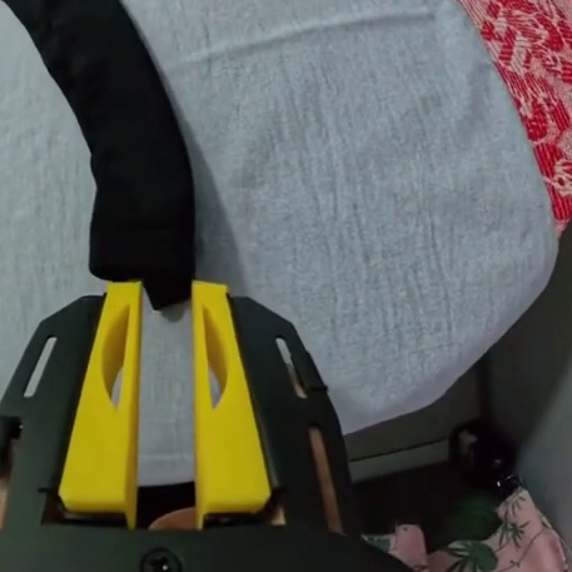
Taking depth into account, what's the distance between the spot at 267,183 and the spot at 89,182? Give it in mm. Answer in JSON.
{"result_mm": 146}

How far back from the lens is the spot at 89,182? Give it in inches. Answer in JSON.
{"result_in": 9.7}

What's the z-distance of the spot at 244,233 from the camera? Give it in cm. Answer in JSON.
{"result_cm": 24.0}

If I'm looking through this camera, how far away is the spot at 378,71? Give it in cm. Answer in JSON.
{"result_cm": 23.8}

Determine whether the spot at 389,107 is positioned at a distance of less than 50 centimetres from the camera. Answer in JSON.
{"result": true}

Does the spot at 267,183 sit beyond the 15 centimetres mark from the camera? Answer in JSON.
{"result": true}

